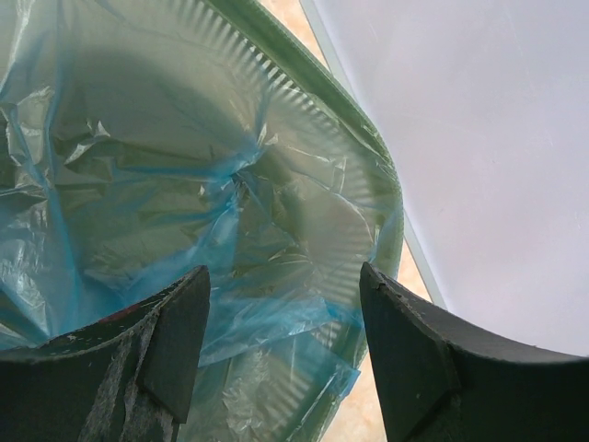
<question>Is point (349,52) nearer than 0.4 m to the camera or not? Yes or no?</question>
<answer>no</answer>
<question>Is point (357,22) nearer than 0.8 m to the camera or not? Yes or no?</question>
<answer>yes</answer>
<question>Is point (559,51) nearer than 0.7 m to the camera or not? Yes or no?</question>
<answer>yes</answer>
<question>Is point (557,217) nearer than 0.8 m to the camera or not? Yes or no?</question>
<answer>yes</answer>
